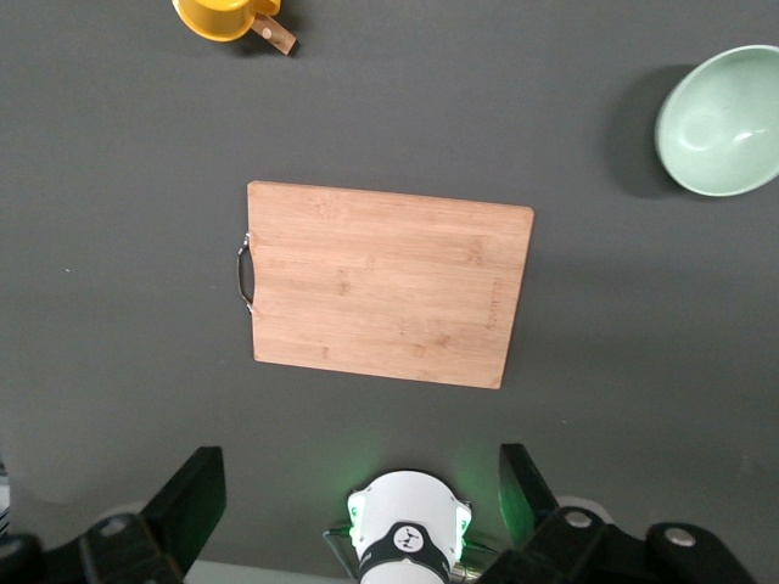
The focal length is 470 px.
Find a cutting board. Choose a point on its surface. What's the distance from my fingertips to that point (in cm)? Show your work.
Where the fingertips would meet: at (363, 475), depth ≈ 16.4 cm
Cutting board: at (387, 285), depth ≈ 57.7 cm
Forward = object depth - fingertip depth = 57.7 - 16.4 = 41.3 cm
Right of the fingertips ≈ 0.4 cm
Down from the fingertips ≈ -7.7 cm
Straight-line distance = √(forward² + right² + down²) = √(41.3² + 0.4² + (-7.7)²) = 42.0 cm
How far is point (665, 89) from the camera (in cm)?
48.5
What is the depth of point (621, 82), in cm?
48.6
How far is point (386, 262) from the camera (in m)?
0.567
